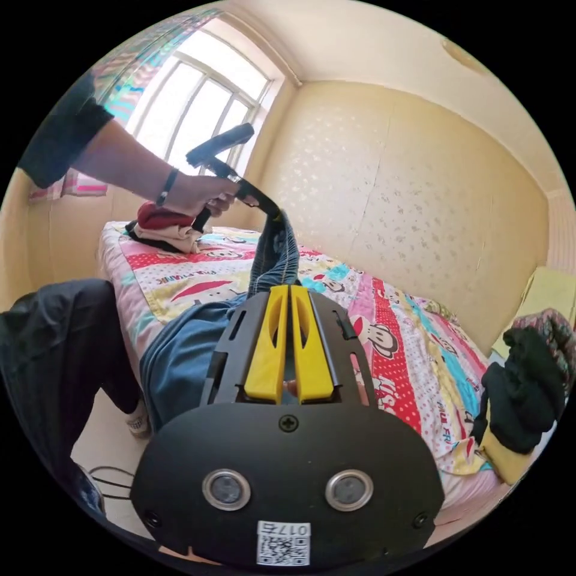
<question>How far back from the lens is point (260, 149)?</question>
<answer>4.7 ft</answer>
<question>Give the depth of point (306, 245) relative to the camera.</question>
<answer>5.4 ft</answer>
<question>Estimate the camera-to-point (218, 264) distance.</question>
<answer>1.6 ft</answer>
